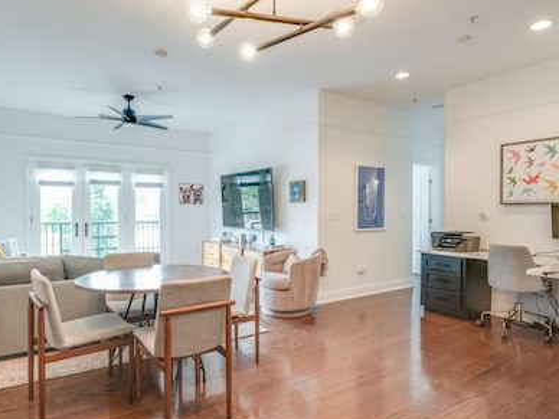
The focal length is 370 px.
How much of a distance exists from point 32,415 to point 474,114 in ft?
17.6

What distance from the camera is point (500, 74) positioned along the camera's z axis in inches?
178

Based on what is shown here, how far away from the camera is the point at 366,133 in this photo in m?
5.59

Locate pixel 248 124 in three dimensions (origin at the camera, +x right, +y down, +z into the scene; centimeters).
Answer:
(-57, -149, 647)

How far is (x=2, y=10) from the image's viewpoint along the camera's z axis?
2.85 metres

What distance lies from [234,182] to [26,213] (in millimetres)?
3466

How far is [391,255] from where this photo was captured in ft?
19.4

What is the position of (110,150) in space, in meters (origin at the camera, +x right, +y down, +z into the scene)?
(-3.14, -1.09, 6.62)

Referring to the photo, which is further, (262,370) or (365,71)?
(365,71)

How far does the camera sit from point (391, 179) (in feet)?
19.4

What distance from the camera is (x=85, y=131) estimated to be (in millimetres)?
6390

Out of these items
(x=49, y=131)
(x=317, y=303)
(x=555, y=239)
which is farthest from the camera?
(x=49, y=131)

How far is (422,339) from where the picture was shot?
12.3 feet

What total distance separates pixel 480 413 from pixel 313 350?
1391mm

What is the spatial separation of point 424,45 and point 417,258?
4918 mm

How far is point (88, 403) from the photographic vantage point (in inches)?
92.7

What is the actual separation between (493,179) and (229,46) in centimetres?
347

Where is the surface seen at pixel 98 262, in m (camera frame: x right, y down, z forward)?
(-1.71, 0.50, 3.36)

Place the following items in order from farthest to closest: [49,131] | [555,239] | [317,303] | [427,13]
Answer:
[49,131] > [317,303] > [555,239] > [427,13]

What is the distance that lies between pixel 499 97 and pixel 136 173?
19.4 ft

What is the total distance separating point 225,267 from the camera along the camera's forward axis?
6.03 meters

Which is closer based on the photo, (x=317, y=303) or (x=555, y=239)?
(x=555, y=239)
